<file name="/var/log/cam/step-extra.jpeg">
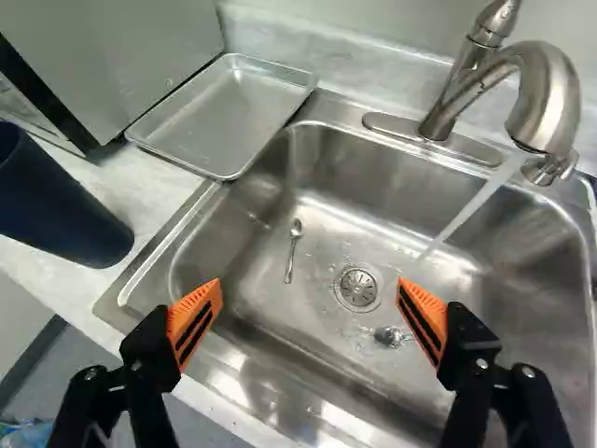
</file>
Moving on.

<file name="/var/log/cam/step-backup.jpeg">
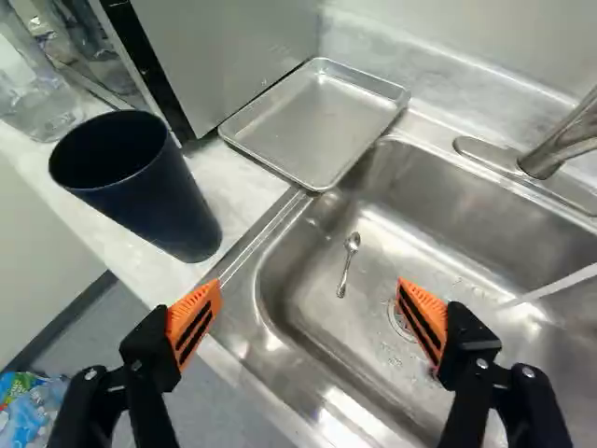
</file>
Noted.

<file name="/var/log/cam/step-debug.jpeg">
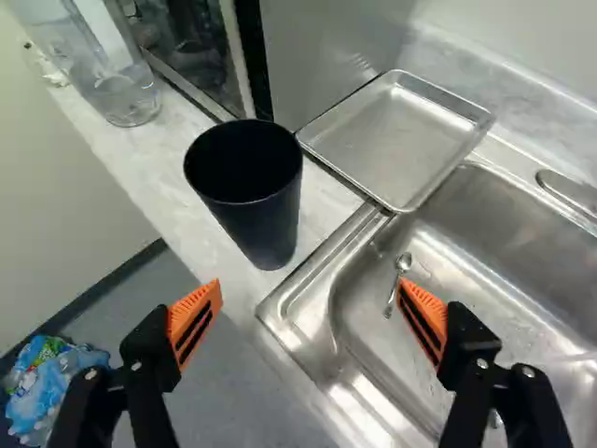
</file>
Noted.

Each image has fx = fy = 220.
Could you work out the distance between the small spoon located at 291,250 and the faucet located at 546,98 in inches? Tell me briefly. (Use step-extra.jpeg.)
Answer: Roughly 18.0 inches in a straight line.
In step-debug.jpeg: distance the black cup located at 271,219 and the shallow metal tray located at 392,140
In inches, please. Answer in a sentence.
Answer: They're about 13.2 inches apart.
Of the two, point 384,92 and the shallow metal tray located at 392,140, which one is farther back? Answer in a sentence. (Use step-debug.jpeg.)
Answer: Point 384,92 is the farther one.
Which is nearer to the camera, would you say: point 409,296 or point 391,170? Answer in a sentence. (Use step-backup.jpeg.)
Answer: Point 409,296 is in front.
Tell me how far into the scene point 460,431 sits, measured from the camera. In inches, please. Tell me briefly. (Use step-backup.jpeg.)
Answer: About 3.1 inches.
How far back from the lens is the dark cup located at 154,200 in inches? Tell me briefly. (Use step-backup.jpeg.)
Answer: Roughly 7.0 inches.
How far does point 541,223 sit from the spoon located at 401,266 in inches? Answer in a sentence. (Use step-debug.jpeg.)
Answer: They're about 9.9 inches apart.
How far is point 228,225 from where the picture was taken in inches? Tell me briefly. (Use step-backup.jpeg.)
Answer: About 12.9 inches from the camera.
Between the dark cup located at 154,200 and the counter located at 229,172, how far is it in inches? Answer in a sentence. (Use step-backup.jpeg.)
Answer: It comes to 8.1 inches.
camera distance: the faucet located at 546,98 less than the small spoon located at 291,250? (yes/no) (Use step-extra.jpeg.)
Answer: Yes
